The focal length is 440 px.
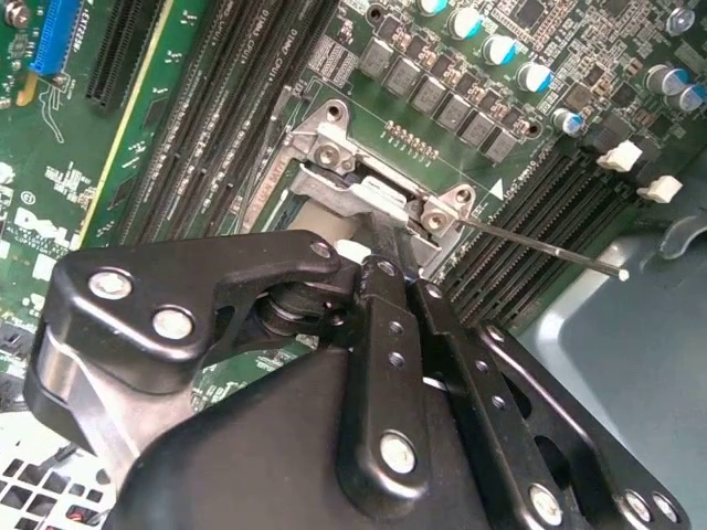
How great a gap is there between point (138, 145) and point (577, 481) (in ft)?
0.495

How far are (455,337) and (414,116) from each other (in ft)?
0.279

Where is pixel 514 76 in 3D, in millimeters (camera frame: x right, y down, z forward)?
(54, -62, 145)

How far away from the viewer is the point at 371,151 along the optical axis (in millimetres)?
158

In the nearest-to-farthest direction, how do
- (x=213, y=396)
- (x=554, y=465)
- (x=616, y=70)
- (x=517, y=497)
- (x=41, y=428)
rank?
1. (x=517, y=497)
2. (x=554, y=465)
3. (x=616, y=70)
4. (x=213, y=396)
5. (x=41, y=428)

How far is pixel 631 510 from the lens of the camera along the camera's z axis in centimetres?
7.8

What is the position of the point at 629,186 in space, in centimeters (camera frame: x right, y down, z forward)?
(9.6, -2.7, 15.0)

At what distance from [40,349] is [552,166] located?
0.158m

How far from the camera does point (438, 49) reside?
0.142 m

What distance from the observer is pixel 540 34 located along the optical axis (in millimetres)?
140

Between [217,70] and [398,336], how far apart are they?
4.24 inches

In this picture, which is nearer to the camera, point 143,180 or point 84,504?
point 143,180

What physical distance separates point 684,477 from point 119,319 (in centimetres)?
14.6

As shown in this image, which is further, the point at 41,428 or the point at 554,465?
the point at 41,428

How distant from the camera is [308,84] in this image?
14.7cm

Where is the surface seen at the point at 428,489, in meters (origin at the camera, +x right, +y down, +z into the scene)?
(0.011, 0.031, 0.060)

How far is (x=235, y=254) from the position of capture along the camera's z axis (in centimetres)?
9.3

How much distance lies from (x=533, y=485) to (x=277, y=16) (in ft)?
0.457

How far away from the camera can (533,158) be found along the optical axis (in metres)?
0.159

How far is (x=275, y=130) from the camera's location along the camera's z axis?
6.00 inches

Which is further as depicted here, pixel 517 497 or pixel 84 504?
pixel 84 504

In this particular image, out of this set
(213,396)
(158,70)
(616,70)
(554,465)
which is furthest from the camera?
(213,396)

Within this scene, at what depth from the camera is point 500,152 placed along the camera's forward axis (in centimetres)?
15.1
